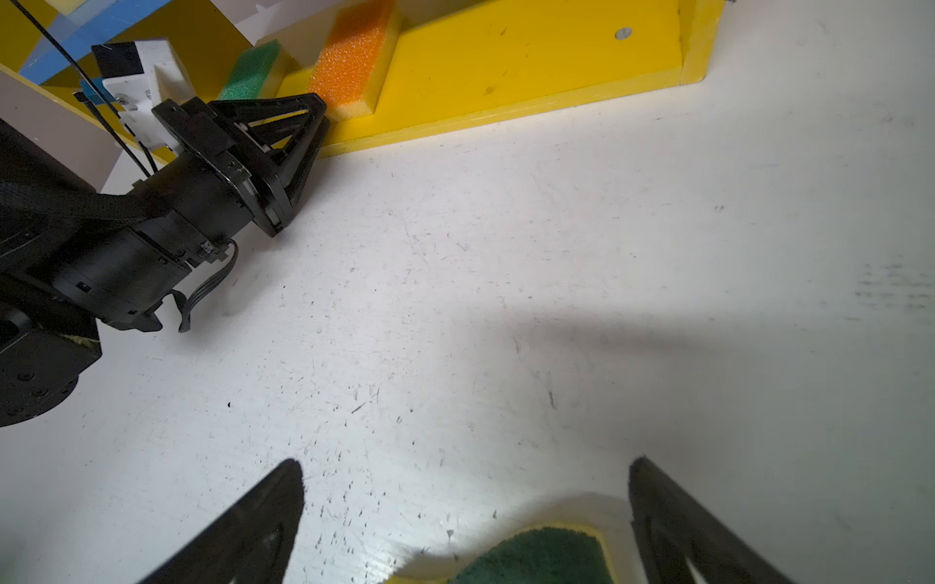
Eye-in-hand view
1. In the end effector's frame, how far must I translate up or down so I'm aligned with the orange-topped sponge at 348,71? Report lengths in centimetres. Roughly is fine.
up by 12
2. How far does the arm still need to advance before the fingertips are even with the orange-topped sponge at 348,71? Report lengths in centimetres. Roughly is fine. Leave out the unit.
27
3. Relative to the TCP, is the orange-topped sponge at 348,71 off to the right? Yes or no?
no
